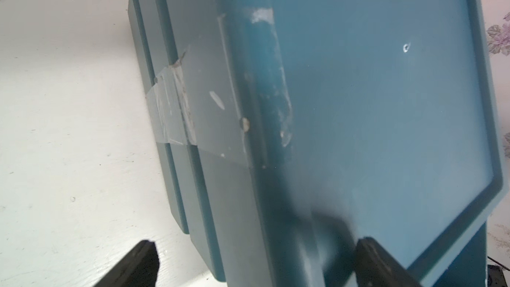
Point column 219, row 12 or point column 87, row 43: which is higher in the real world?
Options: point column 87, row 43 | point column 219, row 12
point column 219, row 12
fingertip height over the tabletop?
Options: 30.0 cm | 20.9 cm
20.9 cm
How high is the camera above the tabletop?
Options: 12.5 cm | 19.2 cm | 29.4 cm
29.4 cm
